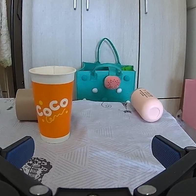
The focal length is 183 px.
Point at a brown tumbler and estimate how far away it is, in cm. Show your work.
Location: (25, 104)
Opposite edges: (23, 88), (27, 121)
Apparent span = √((27 − 23)² + (121 − 88)²) = 33 px
Real span ≈ 7.3 cm
Depth = focal length × real span / apparent span = 183 × 7.3 / 33 = 40.5 cm
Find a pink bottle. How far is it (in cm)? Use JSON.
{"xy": [146, 104], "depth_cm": 40.7}
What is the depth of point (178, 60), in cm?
109.1
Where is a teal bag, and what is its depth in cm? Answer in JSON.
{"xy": [105, 82], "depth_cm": 85.8}
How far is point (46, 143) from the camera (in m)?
0.327
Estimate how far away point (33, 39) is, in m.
0.976
